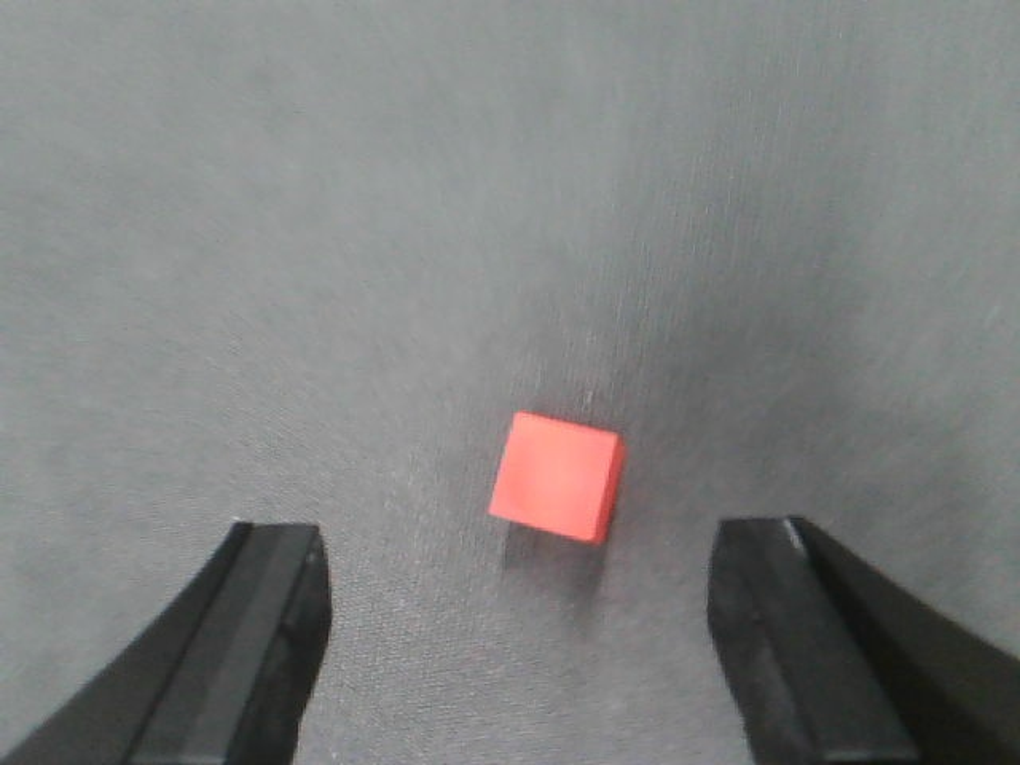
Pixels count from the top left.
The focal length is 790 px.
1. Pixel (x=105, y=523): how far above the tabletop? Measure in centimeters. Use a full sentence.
Measured up from the tabletop, pixel (x=105, y=523) is at 0.0 centimetres.
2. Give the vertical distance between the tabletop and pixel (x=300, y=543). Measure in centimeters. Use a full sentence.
Pixel (x=300, y=543) is 17.7 centimetres above the tabletop.
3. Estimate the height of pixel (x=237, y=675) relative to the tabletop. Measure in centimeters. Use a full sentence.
Measured up from the tabletop, pixel (x=237, y=675) is at 19.7 centimetres.
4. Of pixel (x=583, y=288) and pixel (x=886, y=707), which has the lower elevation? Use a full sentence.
The one that's lower is pixel (x=583, y=288).
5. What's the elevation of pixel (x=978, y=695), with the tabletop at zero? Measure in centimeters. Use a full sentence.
Pixel (x=978, y=695) is 19.8 centimetres above the tabletop.
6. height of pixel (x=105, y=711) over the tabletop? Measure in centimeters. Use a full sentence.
Pixel (x=105, y=711) is 20.5 centimetres above the tabletop.
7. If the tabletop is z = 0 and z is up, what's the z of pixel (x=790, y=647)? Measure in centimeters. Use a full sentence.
Pixel (x=790, y=647) is 18.3 centimetres above the tabletop.
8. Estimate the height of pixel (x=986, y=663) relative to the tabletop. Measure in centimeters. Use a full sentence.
Relative to the tabletop, the height of pixel (x=986, y=663) is 19.1 centimetres.
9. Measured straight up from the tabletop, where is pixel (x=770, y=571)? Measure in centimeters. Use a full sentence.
Relative to the tabletop, the height of pixel (x=770, y=571) is 17.2 centimetres.
